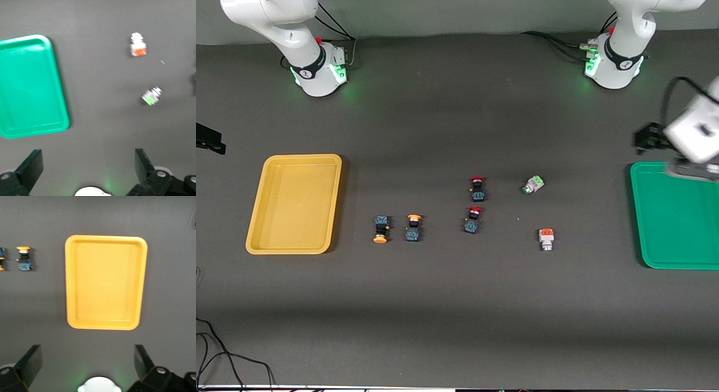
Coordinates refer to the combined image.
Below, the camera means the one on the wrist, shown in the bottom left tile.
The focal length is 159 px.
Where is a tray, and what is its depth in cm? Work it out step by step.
Pixel: (104, 282)
Edge pixels: (103, 329), (106, 236)
Size in pixels = √((106 − 103)² + (329 − 236)²) = 93 px
Real size ≈ 33.3 cm
Depth = focal length × real size ÷ size in pixels = 159 × 33.3 ÷ 93 = 56.9 cm
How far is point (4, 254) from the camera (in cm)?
55.5
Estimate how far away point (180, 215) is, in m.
0.50
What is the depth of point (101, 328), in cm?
60.5
